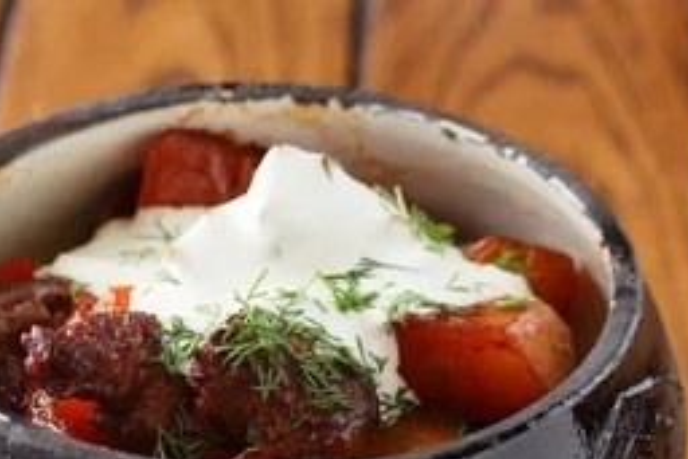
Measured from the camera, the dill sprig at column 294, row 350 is 49.7 cm away.
